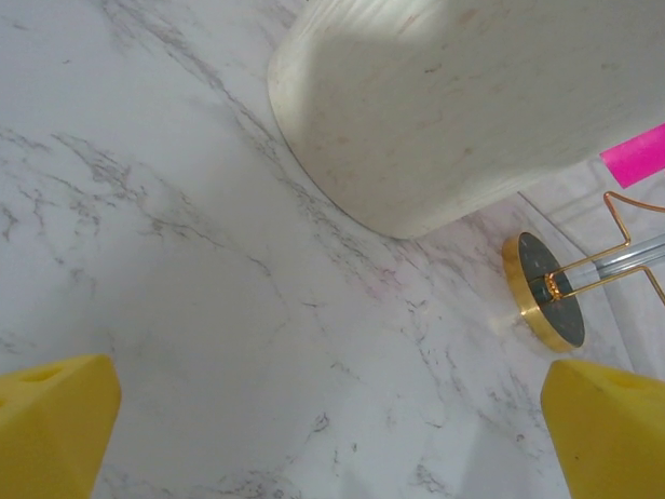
pixel x=539, y=263 distance to camera	53 centimeters
camera-nearest of pixel x=186, y=318 and pixel x=341, y=132	pixel x=186, y=318
pixel x=285, y=62 camera depth	32 centimeters
pixel x=382, y=99 camera distance	26 centimeters
pixel x=294, y=388 camera distance	23 centimeters
pixel x=447, y=120 distance to camera	26 centimeters
